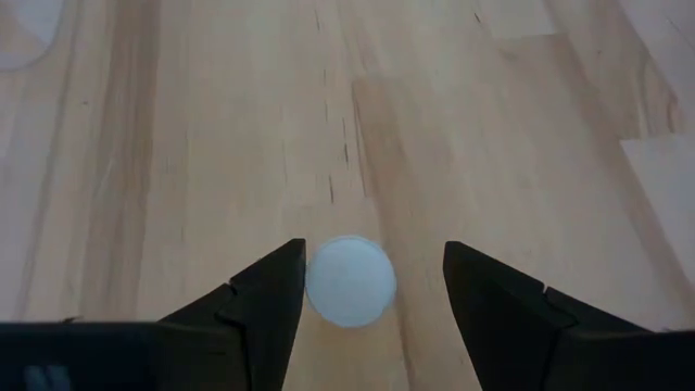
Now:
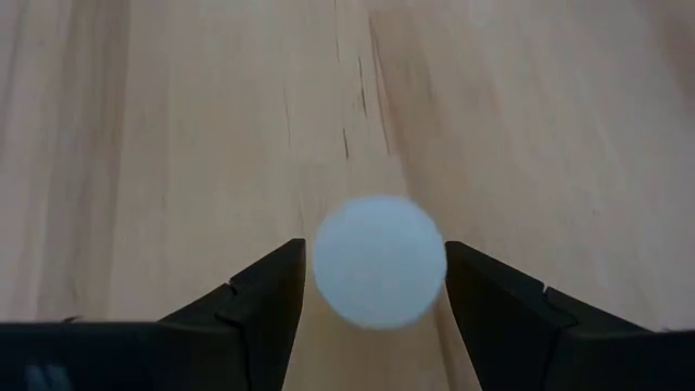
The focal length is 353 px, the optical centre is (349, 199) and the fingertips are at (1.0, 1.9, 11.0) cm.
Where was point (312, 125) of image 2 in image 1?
[304, 173]
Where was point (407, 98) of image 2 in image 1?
[381, 151]
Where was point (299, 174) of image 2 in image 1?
[293, 213]
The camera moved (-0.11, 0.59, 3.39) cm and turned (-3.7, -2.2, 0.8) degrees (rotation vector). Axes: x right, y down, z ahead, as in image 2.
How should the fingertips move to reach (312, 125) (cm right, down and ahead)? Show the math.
In image 1: (304, 173)
Lens distortion: small
Corrected for the turn = (304, 173) rotated by (3.7, 2.2, -0.8) degrees = (317, 151)
Shift in y = 151 - 125 = 26 px
Pixels from centre = 151 - 199 = -48 px
Depth = (focal length × move down - pixels from centre × move ahead) / shift = (353 × 0.59 - (-48) × 3.39) / 26 = (208.27 - (-162.72)) / 26 = 370.99 / 26 = 14.3 cm
Right of the camera = (x - centre x) × depth / focal length = (312 - 349) × 14.3 / 353 = -1.5 cm
Down from the camera = (y - centre y) × depth / focal length = (125 - 199) × 14.3 / 353 = -3.0 cm
Offset = (right, down, depth) - fingertips = (-1.5, -3.0, 14.3) - (1.0, 1.9, 11.0) = (-2.5, -4.9, 3.3) cm
Between the fingers? no
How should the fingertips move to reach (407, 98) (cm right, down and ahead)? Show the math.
In image 1: (381, 151)
Lens distortion: small
Corrected for the turn = (381, 151) rotated by (3.7, 2.2, -0.8) degrees = (394, 127)
Shift in y = 127 - 98 = 29 px
Pixels from centre = 127 - 199 = -72 px
Depth = (focal length × move down - pixels from centre × move ahead) / shift = (353 × 0.59 - (-72) × 3.39) / 29 = (208.27 - (-244.08)) / 29 = 452.35 / 29 = 15.6 cm
Right of the camera = (x - centre x) × depth / focal length = (407 - 349) × 15.6 / 353 = 2.6 cm
Down from the camera = (y - centre y) × depth / focal length = (98 - 199) × 15.6 / 353 = -4.5 cm
Offset = (right, down, depth) - fingertips = (2.6, -4.5, 15.6) - (1.0, 1.9, 11.0) = (1.6, -6.4, 4.6) cm
Between the fingers? no
